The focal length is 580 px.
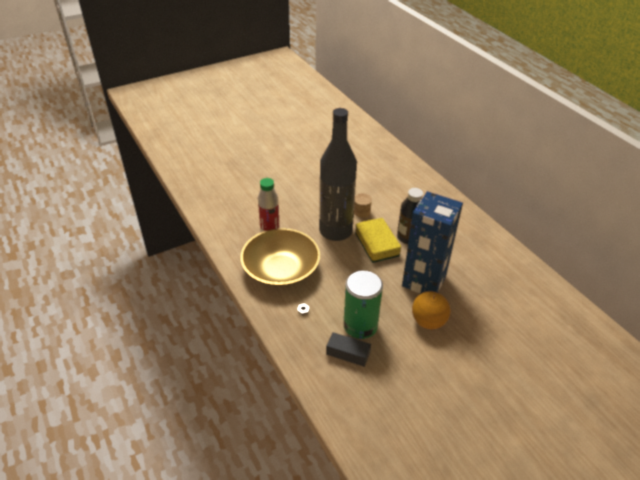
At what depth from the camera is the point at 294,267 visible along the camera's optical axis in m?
1.218

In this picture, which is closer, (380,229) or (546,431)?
(546,431)

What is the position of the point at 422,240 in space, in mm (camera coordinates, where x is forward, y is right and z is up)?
(1082, 190, -1)

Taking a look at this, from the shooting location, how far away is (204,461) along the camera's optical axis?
5.410 ft

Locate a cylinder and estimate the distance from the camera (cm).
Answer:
(362, 205), 131.8 cm

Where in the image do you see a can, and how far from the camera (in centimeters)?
(362, 304), 101.7 centimeters

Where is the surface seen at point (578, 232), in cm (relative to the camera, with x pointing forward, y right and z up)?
(129.4, 57.4, 1.7)

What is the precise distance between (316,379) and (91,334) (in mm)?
1219

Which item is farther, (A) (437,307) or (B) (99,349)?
(B) (99,349)

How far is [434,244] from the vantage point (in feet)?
3.522

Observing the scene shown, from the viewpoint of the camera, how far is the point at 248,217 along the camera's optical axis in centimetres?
133.9

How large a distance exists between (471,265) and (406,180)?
0.312 m

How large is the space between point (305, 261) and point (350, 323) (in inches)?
8.28

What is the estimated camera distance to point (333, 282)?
1.193 meters

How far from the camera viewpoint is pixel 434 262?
1.101 meters

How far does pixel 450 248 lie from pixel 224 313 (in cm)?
111.6

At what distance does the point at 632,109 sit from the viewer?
3082 millimetres

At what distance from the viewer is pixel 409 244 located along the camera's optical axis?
110.4 cm

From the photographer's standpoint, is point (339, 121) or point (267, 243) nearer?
point (339, 121)
